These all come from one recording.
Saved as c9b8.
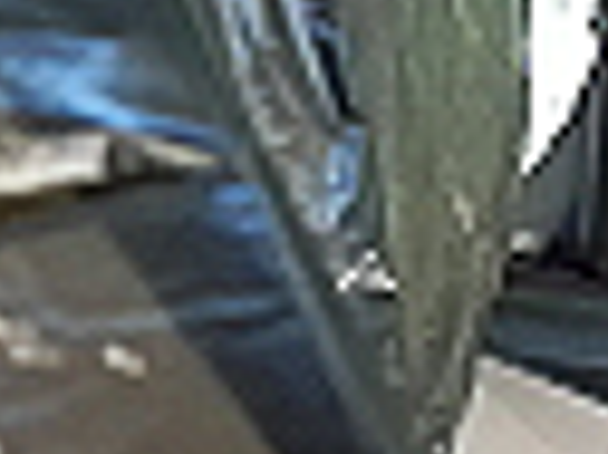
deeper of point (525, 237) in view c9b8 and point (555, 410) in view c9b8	point (525, 237) in view c9b8
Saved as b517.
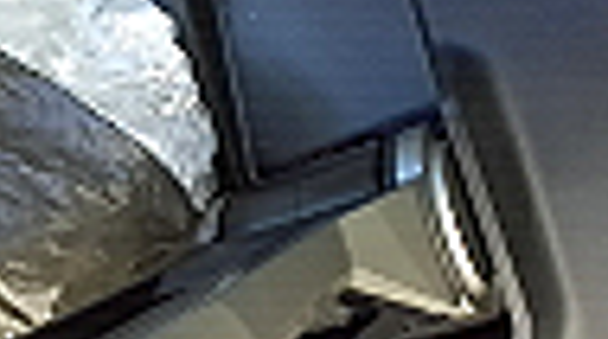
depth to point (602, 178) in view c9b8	21 inches
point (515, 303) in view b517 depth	14 inches
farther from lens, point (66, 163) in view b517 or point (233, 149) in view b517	point (233, 149) in view b517
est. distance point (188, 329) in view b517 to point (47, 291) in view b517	8 inches
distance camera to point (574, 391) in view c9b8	15 inches
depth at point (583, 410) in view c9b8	14 inches
